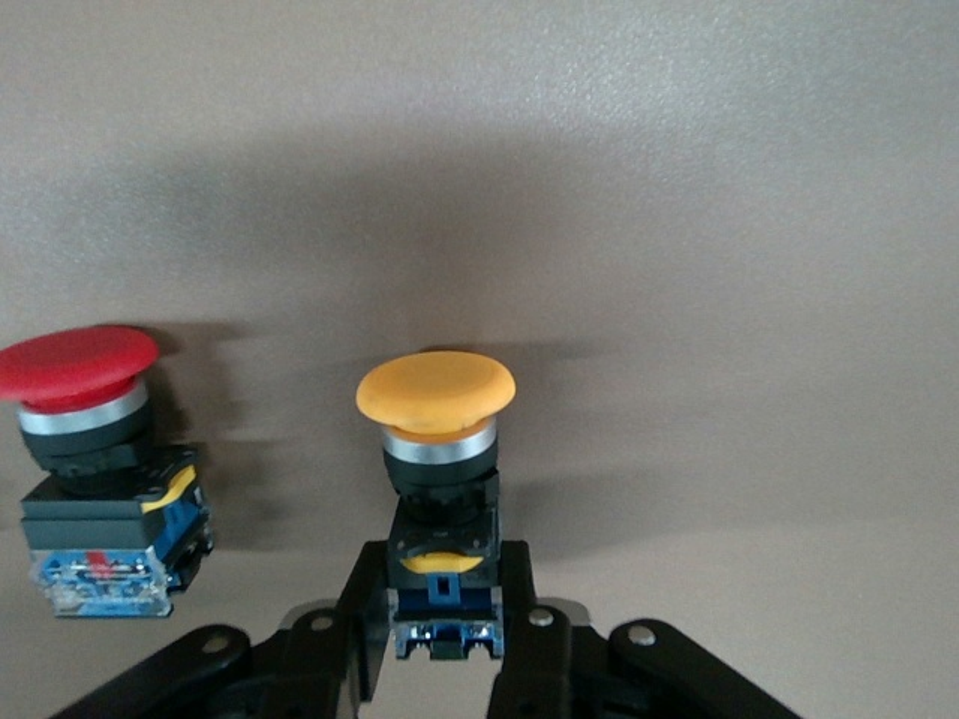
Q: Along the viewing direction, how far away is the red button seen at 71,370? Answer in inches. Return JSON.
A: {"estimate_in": 5.6}
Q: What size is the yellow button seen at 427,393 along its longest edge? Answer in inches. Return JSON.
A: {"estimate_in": 1.6}
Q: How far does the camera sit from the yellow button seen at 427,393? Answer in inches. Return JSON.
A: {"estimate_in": 5.6}
